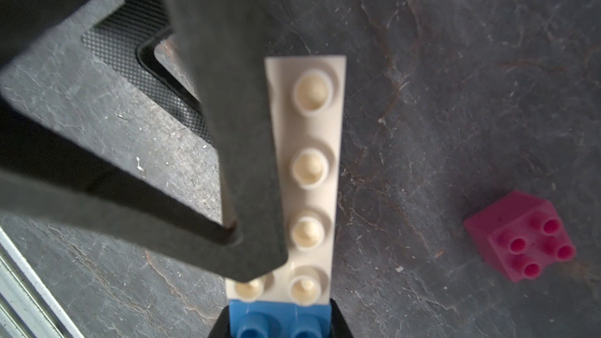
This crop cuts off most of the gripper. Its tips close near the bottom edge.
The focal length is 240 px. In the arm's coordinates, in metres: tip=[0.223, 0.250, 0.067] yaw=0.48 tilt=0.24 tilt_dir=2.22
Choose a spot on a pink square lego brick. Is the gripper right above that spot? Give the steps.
Pink square lego brick: at (520, 237)
Going straight down, the gripper lands at: (275, 324)
Error right in the picture ≈ 0.121 m
Error up in the picture ≈ 0.024 m
Picture right, in the arm's axes = (cos(yaw), sin(yaw)) = (cos(0.48), sin(0.48)) = (0.887, 0.462)
Picture up, in the arm's axes = (-sin(yaw), cos(yaw)) = (-0.462, 0.887)
Move = error right × picture right + error up × picture up = 0.121 × (0.887, 0.462) + 0.024 × (-0.462, 0.887) = (0.096, 0.077) m
Target = tip + move = (0.223, 0.250) + (0.096, 0.077) = (0.319, 0.327) m
Length of the move = √(0.096² + 0.077²) = 0.123 m
Lined up (within 0.02 m)? 0.123 ≥ 0.02, so no
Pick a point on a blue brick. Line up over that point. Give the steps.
Blue brick: at (266, 324)
Going straight down, the gripper lands at: (275, 324)
Error right in the picture ≈ -0.002 m
Error up in the picture ≈ 0.013 m
Picture right, in the arm's axes = (cos(yaw), sin(yaw)) = (cos(0.48), sin(0.48)) = (0.887, 0.462)
Picture up, in the arm's axes = (-sin(yaw), cos(yaw)) = (-0.462, 0.887)
Move = error right × picture right + error up × picture up = -0.002 × (0.887, 0.462) + 0.013 × (-0.462, 0.887) = (-0.008, 0.011) m
Target = tip + move = (0.223, 0.250) + (-0.008, 0.011) = (0.215, 0.261) m
Length of the move = √((-0.008)² + 0.011²) = 0.014 m
Lined up already (within 0.02 m)? 0.014 < 0.02, so yes
